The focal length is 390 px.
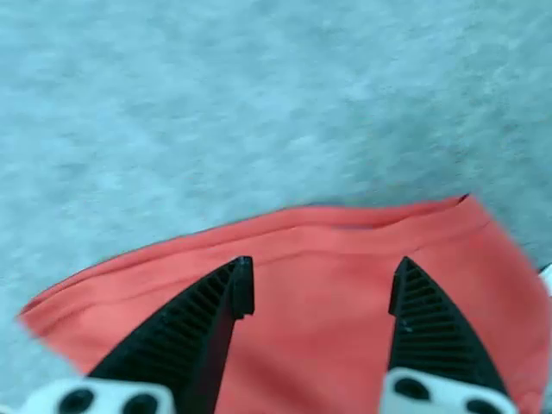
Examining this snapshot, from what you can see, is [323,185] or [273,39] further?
[323,185]

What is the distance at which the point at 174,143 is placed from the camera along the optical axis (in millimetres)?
200

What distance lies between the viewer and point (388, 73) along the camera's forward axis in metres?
0.187

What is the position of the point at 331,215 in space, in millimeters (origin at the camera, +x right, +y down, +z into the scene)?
(35, 6, 211)

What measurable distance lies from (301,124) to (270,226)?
0.057 m

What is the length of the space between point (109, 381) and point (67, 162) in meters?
0.155

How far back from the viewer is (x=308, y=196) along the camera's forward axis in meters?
0.210

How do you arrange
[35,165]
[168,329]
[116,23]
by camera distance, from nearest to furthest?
[168,329], [116,23], [35,165]

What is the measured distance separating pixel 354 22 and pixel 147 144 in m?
0.115

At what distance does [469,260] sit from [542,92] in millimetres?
94

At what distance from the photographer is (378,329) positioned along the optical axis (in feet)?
0.772

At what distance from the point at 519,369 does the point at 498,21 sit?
0.205 m

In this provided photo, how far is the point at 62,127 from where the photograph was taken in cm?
19.7

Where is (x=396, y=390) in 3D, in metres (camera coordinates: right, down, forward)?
(0.025, 0.036, 0.075)

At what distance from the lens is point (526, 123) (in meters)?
0.195

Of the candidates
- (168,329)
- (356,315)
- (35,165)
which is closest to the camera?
(168,329)

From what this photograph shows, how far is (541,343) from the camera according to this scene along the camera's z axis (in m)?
0.238

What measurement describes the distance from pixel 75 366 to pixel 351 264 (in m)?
0.184

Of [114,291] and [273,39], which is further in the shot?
[114,291]

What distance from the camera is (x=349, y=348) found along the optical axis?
24.2 cm

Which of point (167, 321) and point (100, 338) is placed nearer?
point (167, 321)

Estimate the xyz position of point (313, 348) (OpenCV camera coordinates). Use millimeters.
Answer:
(29, 89, 242)

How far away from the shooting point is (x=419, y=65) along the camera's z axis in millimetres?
185
